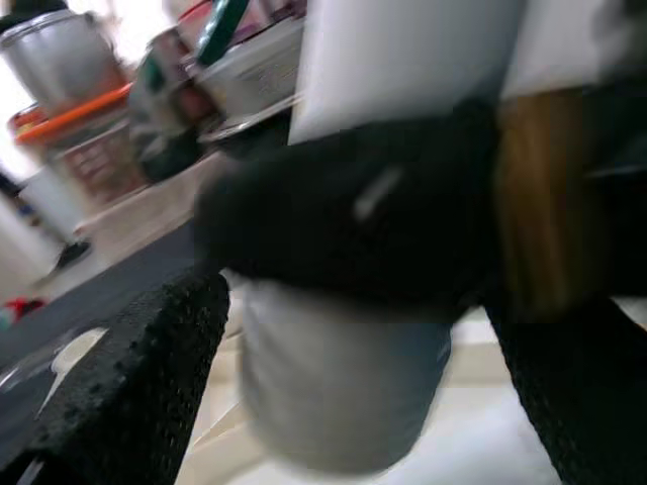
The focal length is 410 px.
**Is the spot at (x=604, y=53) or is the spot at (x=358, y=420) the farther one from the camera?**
the spot at (x=358, y=420)

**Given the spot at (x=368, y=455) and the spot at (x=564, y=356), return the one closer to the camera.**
the spot at (x=564, y=356)

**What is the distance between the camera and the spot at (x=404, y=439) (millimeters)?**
95mm

